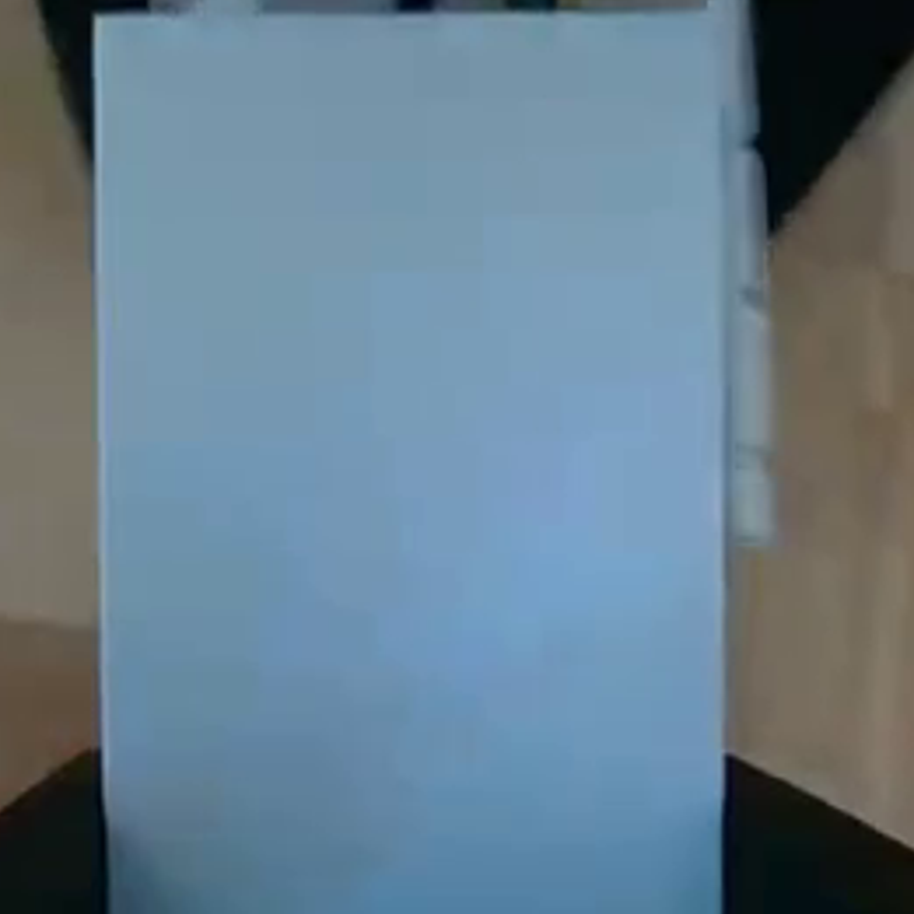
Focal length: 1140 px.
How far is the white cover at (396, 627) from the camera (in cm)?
8.8
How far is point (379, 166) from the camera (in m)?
0.087
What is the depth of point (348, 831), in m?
0.087
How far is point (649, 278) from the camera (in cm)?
8.8
